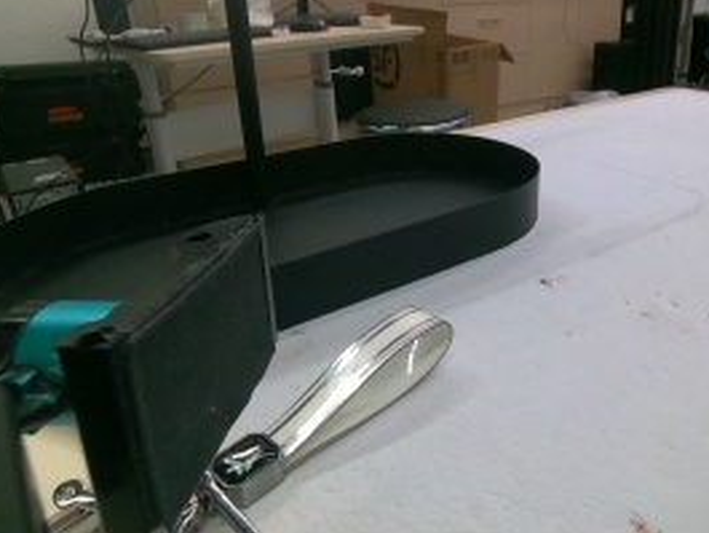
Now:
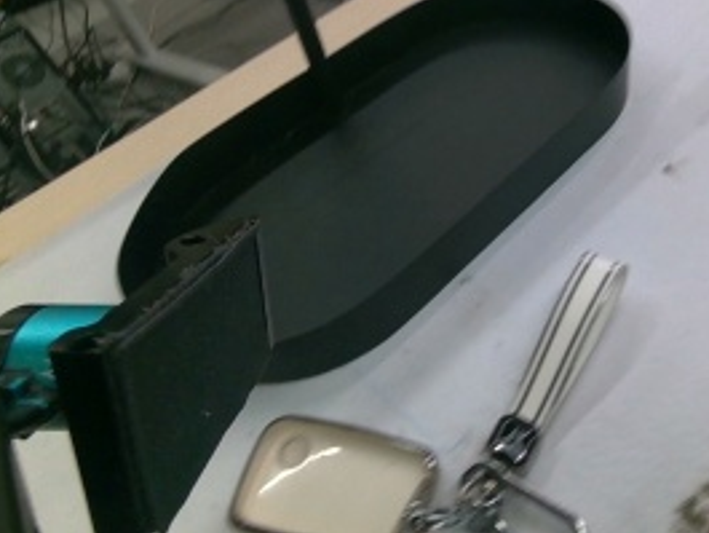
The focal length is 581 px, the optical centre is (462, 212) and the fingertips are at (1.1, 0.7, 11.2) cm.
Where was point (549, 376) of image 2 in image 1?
[320, 408]
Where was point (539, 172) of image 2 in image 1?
[407, 253]
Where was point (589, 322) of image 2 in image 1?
[382, 366]
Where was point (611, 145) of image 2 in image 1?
[498, 259]
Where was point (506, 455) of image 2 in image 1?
[231, 472]
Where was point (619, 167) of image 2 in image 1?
[498, 274]
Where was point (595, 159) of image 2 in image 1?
[478, 265]
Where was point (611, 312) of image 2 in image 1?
[424, 373]
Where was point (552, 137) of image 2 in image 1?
[425, 219]
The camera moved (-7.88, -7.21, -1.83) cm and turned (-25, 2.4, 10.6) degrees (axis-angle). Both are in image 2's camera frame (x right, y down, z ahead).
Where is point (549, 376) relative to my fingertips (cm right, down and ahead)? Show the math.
Match in image 1: (320, 408)
Lens distortion: small
Corrected for the turn = (320, 408) rotated by (25, -2.4, -10.6) degrees = (316, 173)
Shift in x = 316 − 549 = -233 px
Pixels from centre = 316 − 462 = -146 px
Depth = (focal length × move right − pixels from centre × move ahead) / shift = (581 × (-7.88) − (-146) × (-1.83)) / (-233) = (-4578.28 − 267.18) / (-233) = -4845.46 / (-233) = 20.8 cm
Right of the camera = (x − centre x) × depth / focal length = (549 − 462) × 20.8 / 581 = 3.1 cm
Down from the camera = (y − centre y) × depth / focal length = (376 − 212) × 20.8 / 581 = 5.9 cm
From the fingertips = (right, down, depth) − fingertips = (3.1, 5.9, 20.8) − (1.1, 0.7, 11.2) = (2.0, 5.2, 9.6) cm
Between the fingers? no
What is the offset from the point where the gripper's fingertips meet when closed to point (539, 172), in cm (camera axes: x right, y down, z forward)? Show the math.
Match in image 1: (407, 253)
Lens distortion: small
Corrected for the turn = (407, 253) rotated by (25, -2.4, -10.6) degrees = (362, 3)
Shift in x = 362 − 539 = -177 px
Pixels from centre = 362 − 462 = -100 px
Depth = (focal length × move right − pixels from centre × move ahead) / shift = (581 × (-7.88) − (-100) × (-1.83)) / (-177) = (-4578.28 − 183) / (-177) = -4761.28 / (-177) = 26.9 cm
Right of the camera = (x − centre x) × depth / focal length = (539 − 462) × 26.9 / 581 = 3.6 cm
Down from the camera = (y − centre y) × depth / focal length = (172 − 212) × 26.9 / 581 = -1.9 cm
From the fingertips = (right, down, depth) − fingertips = (3.6, -1.9, 26.9) − (1.1, 0.7, 11.2) = (2.5, -2.6, 15.7) cm
Between the fingers? no
